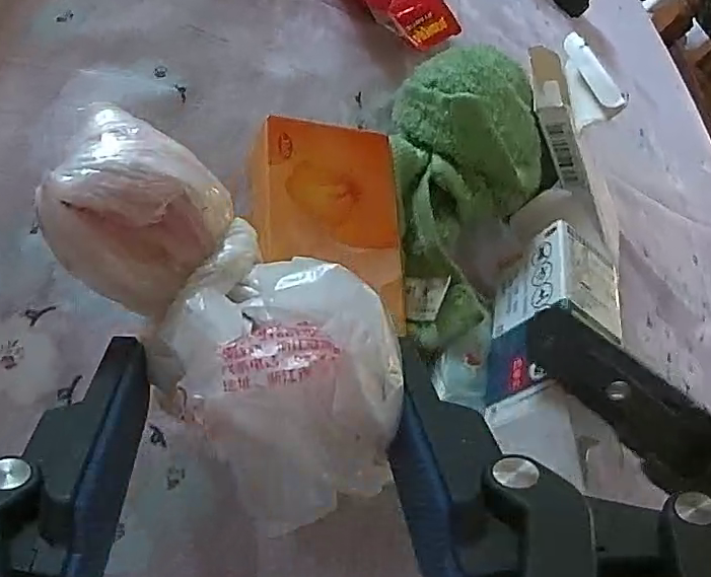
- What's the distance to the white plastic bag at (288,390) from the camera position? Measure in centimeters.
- Somewhere near 9.7 centimeters.
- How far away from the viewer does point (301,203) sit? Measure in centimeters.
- 19.6 centimeters, roughly.
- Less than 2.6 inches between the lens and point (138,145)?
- no
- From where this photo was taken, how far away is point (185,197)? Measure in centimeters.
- Approximately 10.8 centimeters.
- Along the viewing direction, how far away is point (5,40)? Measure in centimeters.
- 18.4 centimeters.
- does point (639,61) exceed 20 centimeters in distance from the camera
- yes
